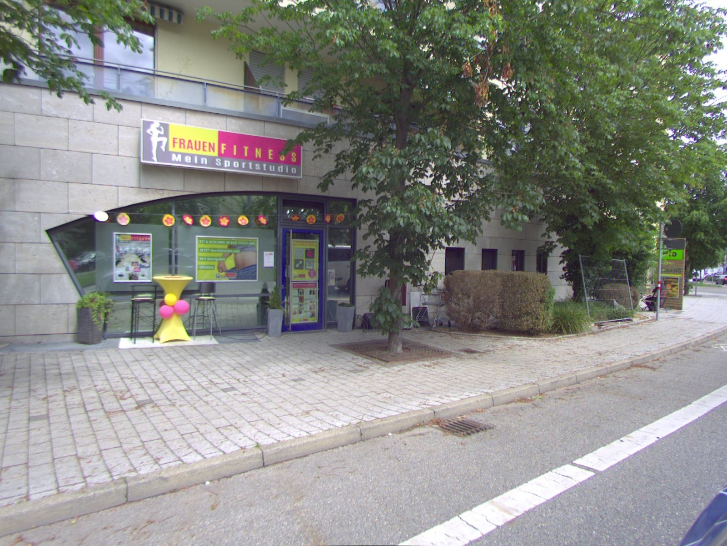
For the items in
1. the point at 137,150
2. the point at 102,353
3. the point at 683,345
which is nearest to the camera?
the point at 102,353

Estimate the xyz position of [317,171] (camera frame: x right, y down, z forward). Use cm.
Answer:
(-99, -212, 980)

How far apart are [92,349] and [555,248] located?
13974 millimetres

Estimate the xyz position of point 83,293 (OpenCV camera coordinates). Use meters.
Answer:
(-4.82, 0.34, 7.89)

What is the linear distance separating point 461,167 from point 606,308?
33.6 ft

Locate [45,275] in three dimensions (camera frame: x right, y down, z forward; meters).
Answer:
(-5.41, 0.04, 7.78)

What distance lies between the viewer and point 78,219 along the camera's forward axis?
8.03 metres

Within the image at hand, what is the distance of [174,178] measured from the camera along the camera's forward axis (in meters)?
8.57

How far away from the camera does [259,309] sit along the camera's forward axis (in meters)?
9.68

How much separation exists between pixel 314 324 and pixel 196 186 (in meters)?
3.69

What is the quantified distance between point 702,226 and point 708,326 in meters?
20.8

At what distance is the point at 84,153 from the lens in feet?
26.0

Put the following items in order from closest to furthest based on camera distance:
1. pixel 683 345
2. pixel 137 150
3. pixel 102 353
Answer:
1. pixel 102 353
2. pixel 137 150
3. pixel 683 345

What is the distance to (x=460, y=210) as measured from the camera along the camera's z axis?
7.44m

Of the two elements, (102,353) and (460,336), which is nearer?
(102,353)

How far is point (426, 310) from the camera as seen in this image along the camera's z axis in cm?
1139

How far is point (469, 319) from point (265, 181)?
17.7ft

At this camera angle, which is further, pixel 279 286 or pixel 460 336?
pixel 460 336

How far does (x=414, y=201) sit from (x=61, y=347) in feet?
19.9

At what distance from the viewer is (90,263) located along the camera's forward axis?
8.14 m

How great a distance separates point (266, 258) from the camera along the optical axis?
951cm

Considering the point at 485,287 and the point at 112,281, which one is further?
the point at 485,287

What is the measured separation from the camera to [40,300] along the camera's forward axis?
25.5 ft
